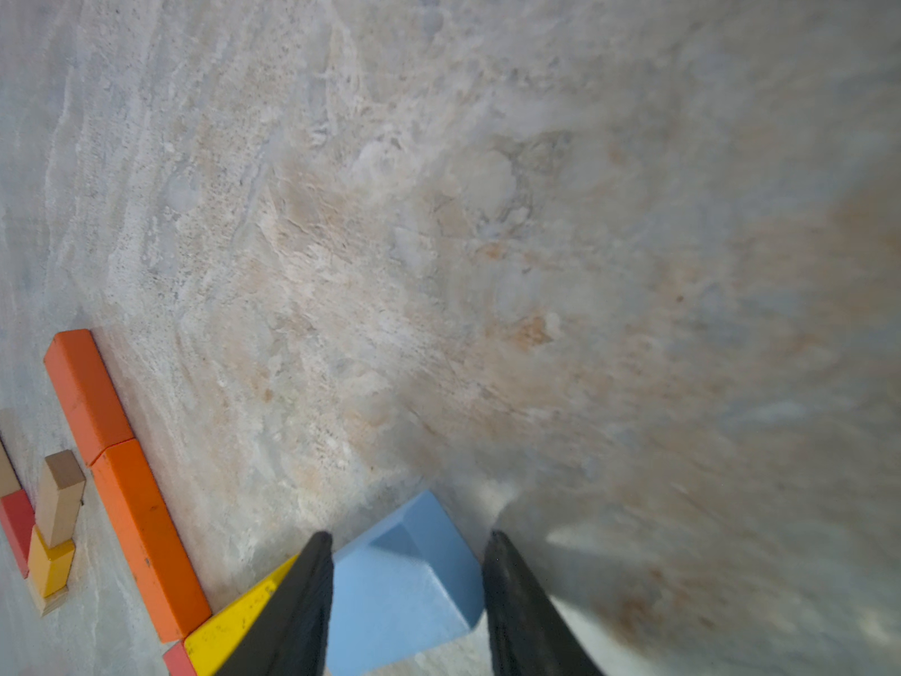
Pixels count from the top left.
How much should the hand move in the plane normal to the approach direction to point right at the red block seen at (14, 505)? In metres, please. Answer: It's 0.325 m left and 0.163 m down in the gripper's frame.
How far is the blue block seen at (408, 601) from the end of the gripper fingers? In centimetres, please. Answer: It measures 1.1 cm.
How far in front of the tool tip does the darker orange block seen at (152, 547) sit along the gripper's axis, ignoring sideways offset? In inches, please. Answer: Something like 2.1 in.
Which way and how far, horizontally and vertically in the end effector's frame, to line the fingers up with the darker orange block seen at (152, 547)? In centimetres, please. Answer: Shift 12.2 cm left and 7.3 cm down.
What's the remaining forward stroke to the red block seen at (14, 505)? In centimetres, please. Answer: That'd be 15.2 cm.
